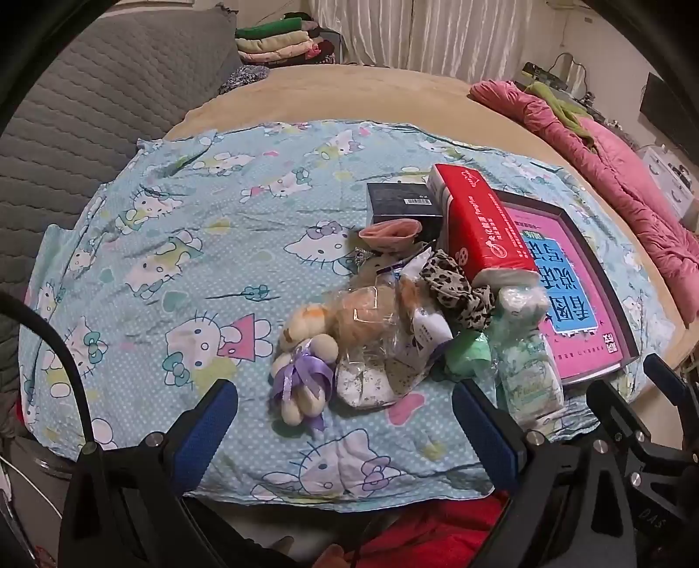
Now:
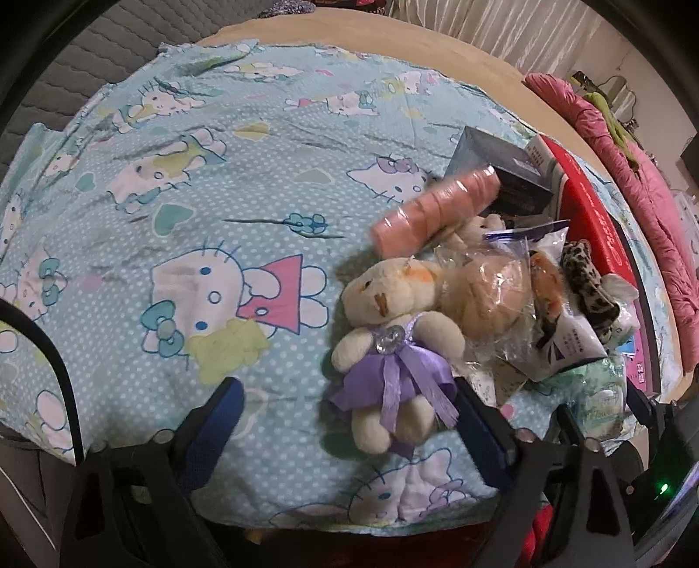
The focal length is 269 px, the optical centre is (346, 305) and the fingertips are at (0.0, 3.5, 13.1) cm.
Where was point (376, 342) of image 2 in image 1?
[291, 358]
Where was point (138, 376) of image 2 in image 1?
[163, 400]
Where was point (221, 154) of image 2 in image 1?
[199, 248]
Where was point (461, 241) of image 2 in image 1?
[358, 281]
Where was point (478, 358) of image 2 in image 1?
[361, 359]
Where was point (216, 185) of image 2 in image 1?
[199, 274]
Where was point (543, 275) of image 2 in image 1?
[405, 291]
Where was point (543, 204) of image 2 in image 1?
[438, 228]
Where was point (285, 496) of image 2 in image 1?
[254, 466]
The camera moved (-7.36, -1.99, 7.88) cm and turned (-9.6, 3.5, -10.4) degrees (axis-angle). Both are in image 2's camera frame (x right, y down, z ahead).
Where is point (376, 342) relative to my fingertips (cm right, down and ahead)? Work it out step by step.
In image 1: (291, 358)
Lens distortion: small
Corrected for the turn = (291, 358) rotated by (9.6, -3.5, 10.4) degrees = (270, 301)
Shift in x = 270 - 376 = -106 px
Pixels from centre = 270 - 346 = -76 px
Depth = (focal length · move right - pixels from centre · move ahead) / shift = (269 · (-7.36) - (-76) · 7.88) / (-106) = (-1979.84 - (-598.88)) / (-106) = -1380.96 / (-106) = 13.0 cm
Right of the camera = (x - centre x) · depth / focal length = (376 - 346) · 13.0 / 269 = 1.4 cm
Down from the camera = (y - centre y) · depth / focal length = (342 - 305) · 13.0 / 269 = 1.8 cm
Offset = (right, down, depth) - fingertips = (1.4, 1.8, 13.0) - (0.0, 3.5, 13.1) = (1.4, -1.7, -0.1) cm
Between the fingers? maybe
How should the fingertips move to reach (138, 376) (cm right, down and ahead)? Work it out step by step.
In image 1: (163, 400)
Lens distortion: noticeable, but triangulation still works here
Corrected for the turn = (163, 400) rotated by (9.6, -3.5, 10.4) degrees = (134, 319)
Shift in y = 319 - 376 = -57 px
Pixels from centre = 319 - 305 = 14 px
Depth = (focal length · move down - pixels from centre · move ahead) / shift = (269 · (-1.99) - 14 · 7.88) / (-57) = (-535.31 - 110.32) / (-57) = -645.63 / (-57) = 11.3 cm
Right of the camera ≈ -11.7 cm
Down from the camera ≈ 4.0 cm
Offset = (right, down, depth) - fingertips = (-11.7, 4.0, 11.3) - (0.0, 3.5, 13.1) = (-11.7, 0.5, -1.8) cm
Between the fingers? no
